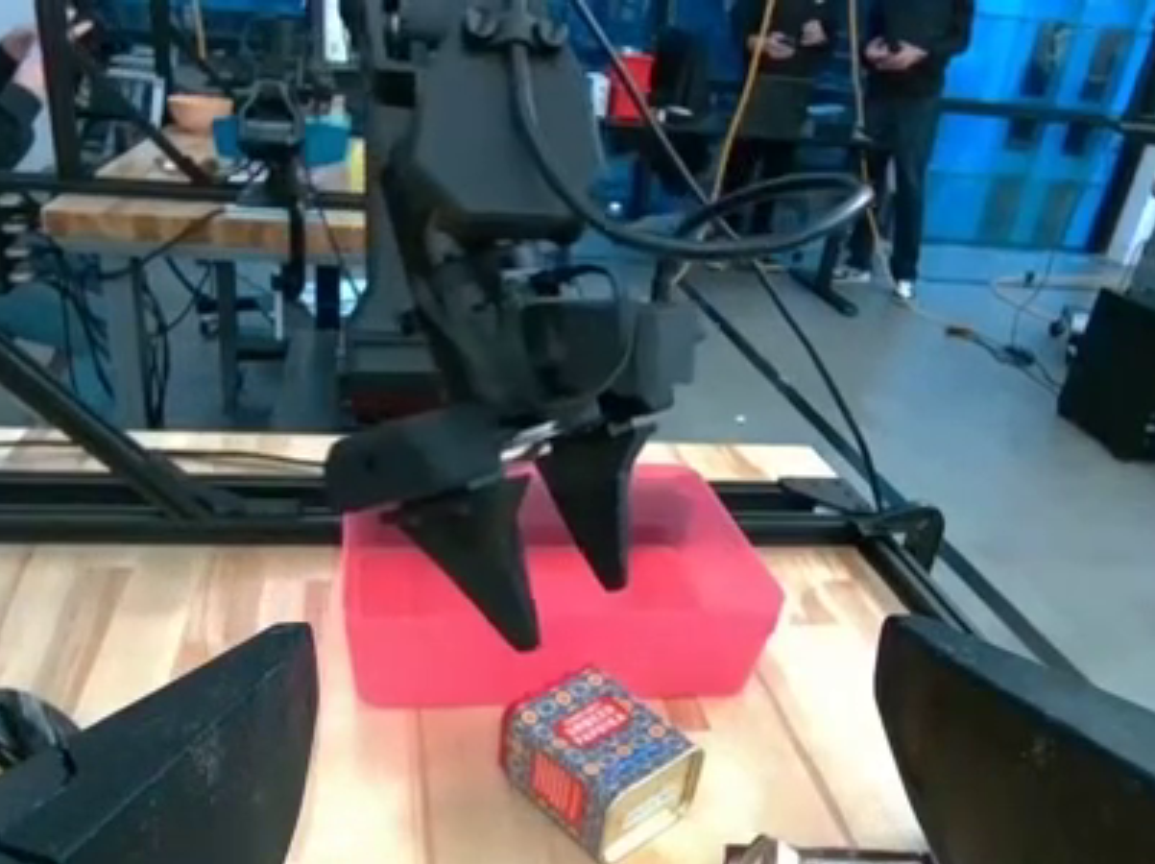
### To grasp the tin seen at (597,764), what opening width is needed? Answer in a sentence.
I'd estimate 93 mm.

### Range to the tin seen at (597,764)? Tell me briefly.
441 mm, roughly.

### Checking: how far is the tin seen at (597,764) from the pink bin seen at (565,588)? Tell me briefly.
Just about 216 mm.

